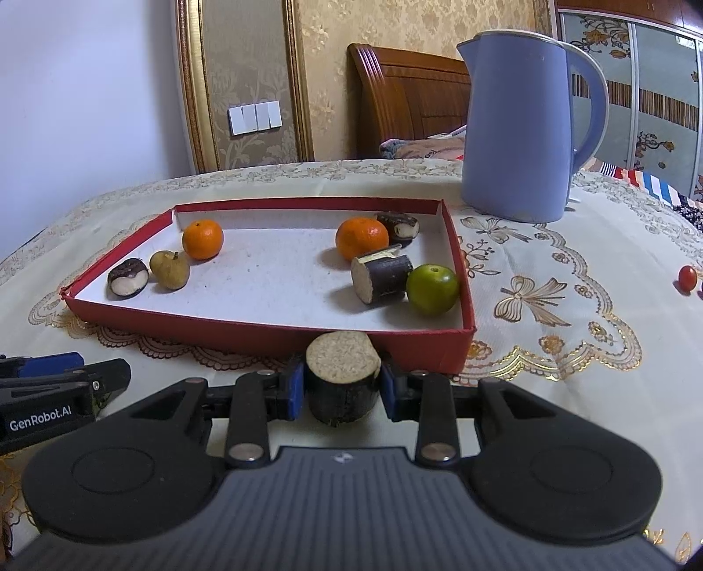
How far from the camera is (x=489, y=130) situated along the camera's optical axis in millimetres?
327

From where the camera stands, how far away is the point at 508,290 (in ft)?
0.753

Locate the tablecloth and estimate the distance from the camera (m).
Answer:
(548,351), 0.171 m

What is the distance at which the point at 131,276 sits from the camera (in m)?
0.250

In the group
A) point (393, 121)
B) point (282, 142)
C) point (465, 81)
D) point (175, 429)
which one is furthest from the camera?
point (465, 81)

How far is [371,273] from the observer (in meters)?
0.208

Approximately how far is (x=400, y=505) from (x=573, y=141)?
0.434 metres

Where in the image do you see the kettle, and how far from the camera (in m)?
(519, 131), 0.302 m

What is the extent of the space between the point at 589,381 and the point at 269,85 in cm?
108.2

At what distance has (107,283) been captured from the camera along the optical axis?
0.863 ft

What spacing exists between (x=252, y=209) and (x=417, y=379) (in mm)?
296

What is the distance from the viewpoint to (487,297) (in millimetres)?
226

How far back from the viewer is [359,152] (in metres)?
1.230

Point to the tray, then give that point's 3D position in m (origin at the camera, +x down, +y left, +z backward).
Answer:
(246, 327), at (0.026, 0.051, -0.168)

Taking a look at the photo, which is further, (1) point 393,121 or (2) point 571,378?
(1) point 393,121

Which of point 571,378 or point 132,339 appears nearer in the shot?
point 571,378

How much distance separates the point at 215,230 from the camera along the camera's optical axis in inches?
11.74

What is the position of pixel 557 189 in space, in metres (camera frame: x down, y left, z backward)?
(-0.106, -0.260, -0.322)

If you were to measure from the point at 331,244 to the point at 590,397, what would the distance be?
247 mm

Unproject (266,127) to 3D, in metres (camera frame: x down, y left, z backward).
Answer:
(-0.483, 0.241, -0.953)
